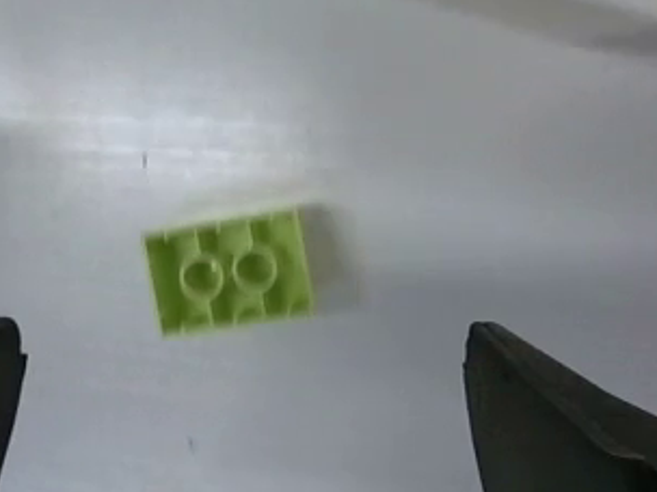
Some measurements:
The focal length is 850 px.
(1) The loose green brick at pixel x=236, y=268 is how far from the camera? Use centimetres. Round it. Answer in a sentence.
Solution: The estimated depth of the loose green brick at pixel x=236, y=268 from the camera is 25cm.
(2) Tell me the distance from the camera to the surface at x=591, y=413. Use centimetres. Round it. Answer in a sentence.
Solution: In camera coordinates, the surface at x=591, y=413 has a depth of 10cm.
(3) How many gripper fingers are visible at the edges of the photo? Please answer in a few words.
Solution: Two gripper fingers
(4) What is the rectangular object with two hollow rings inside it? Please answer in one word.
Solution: Brick
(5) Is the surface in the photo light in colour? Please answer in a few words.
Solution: Yes, it is light.
